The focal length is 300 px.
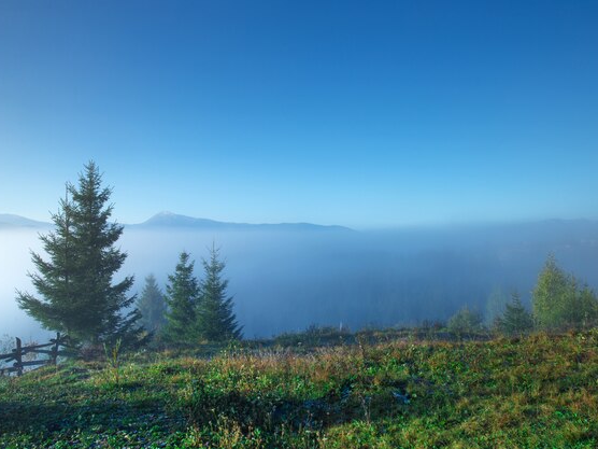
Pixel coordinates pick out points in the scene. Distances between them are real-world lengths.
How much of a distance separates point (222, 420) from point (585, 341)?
11503 mm

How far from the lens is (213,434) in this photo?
5.81 m

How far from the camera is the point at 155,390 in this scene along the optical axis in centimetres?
864

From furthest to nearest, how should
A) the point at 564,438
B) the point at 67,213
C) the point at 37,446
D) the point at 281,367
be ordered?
the point at 67,213 > the point at 281,367 > the point at 37,446 > the point at 564,438

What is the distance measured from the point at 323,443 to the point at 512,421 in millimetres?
3651

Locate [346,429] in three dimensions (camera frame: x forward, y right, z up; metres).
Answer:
(5.88, 0.97, -4.11)

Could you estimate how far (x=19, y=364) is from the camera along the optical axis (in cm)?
1593

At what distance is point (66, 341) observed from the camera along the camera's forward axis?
20.3 meters

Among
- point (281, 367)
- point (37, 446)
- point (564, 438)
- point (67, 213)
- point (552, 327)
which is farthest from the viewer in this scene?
point (67, 213)

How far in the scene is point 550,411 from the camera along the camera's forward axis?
568 cm

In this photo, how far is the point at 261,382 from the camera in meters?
8.20

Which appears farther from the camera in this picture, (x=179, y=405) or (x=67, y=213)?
(x=67, y=213)

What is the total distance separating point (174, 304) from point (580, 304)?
44505 mm

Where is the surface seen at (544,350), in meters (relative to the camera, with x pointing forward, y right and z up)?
(9.03, 7.70, -3.95)

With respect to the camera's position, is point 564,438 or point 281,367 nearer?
point 564,438

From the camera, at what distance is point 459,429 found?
5.48m

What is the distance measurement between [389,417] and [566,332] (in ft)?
32.0

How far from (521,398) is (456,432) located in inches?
79.7

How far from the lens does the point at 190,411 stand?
6.67 meters

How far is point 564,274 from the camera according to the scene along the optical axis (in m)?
42.8

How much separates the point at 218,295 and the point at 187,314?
4.05m

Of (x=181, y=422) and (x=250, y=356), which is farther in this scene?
(x=250, y=356)

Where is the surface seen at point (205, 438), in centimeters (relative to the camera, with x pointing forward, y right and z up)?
(570, -178, -411)
